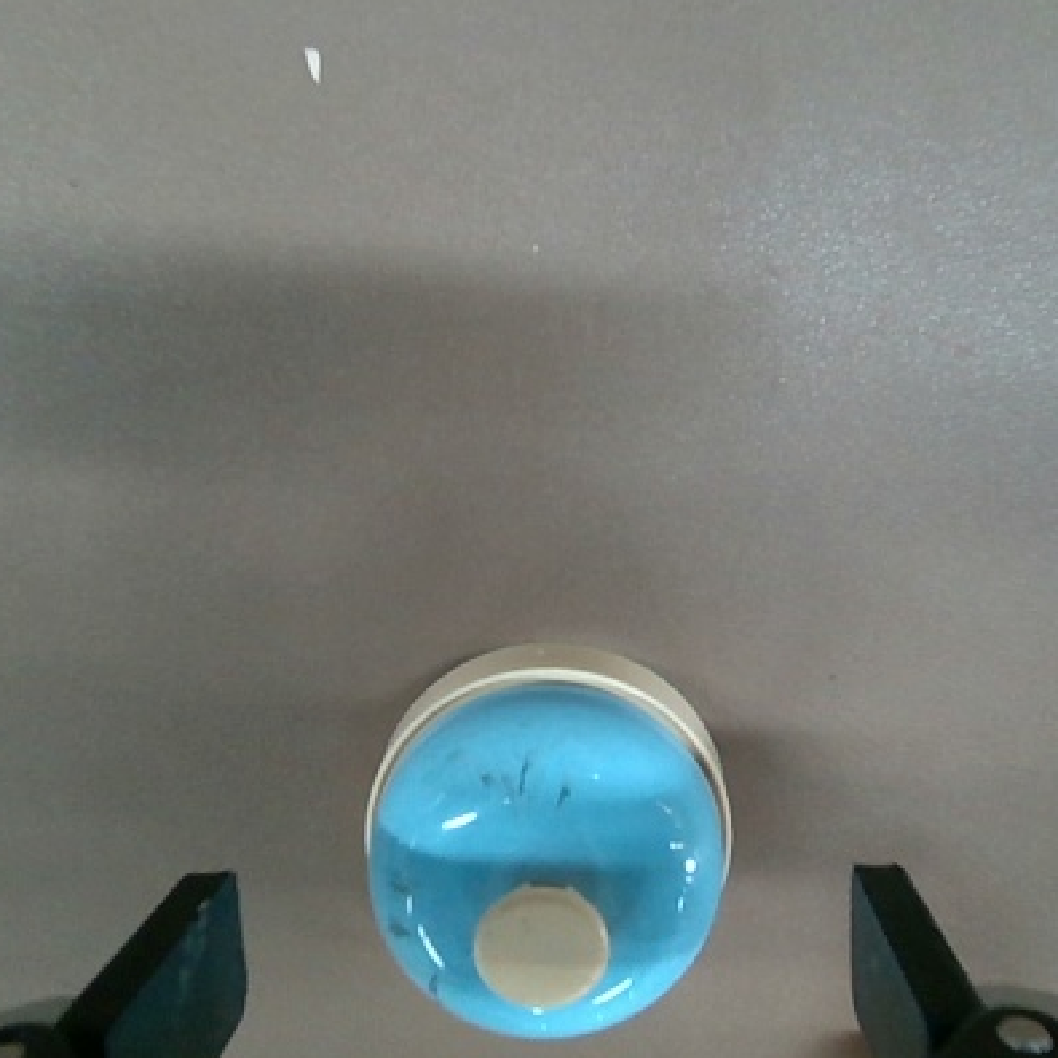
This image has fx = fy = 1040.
Width of the blue bell seen at (550, 869) please. Report lengths in cm.

5.8 cm

Compute the depth of the blue bell seen at (550, 869) in camera coordinates. Report lengths in cm.

15.4 cm

